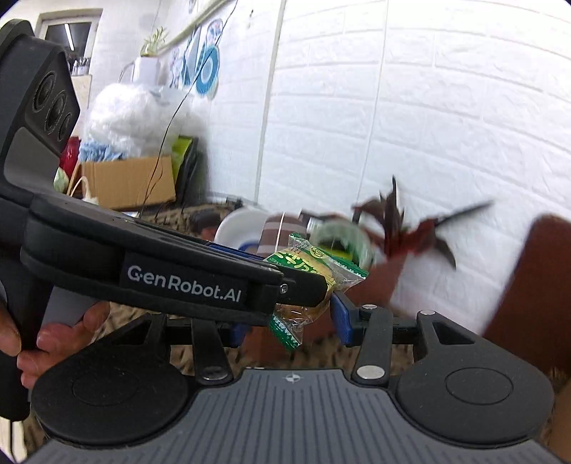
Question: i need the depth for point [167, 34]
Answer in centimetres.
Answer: 120.6

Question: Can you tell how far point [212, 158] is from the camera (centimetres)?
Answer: 94.7

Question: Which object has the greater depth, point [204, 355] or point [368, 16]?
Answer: point [368, 16]

